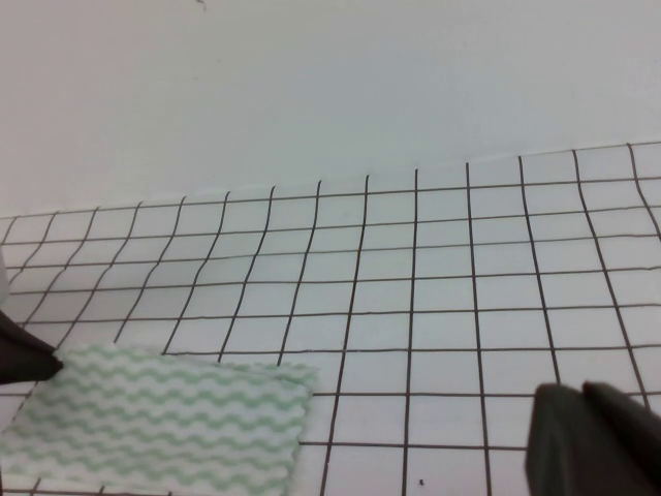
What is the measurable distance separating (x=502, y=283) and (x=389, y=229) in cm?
12.9

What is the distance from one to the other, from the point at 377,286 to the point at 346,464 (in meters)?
0.175

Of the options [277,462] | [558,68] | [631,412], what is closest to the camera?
[631,412]

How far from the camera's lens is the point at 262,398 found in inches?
18.03

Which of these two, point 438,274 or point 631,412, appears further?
point 438,274

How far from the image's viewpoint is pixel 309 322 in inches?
20.30

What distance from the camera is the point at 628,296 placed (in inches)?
18.60

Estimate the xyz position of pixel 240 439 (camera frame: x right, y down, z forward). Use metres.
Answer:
(-0.061, 0.123, 0.433)

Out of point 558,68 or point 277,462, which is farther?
point 558,68

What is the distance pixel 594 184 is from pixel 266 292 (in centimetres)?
32.1

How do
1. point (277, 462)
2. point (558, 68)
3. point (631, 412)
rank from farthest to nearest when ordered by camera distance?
point (558, 68), point (277, 462), point (631, 412)

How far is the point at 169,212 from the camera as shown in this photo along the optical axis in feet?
2.283

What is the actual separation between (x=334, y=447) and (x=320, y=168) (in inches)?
13.83

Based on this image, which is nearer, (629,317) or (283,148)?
(629,317)

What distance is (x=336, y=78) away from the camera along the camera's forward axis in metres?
0.614

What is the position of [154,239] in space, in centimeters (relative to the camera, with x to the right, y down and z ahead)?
(-18.3, -2.3, 65.9)

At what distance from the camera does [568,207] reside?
22.52 inches

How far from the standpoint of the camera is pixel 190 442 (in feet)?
1.438

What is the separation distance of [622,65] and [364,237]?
28.5 centimetres

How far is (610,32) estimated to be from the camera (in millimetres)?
564

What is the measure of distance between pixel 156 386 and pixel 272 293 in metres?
0.128

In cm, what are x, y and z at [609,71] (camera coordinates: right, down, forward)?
(26.1, -17.6, 58.7)

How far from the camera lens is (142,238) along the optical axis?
2.182 ft
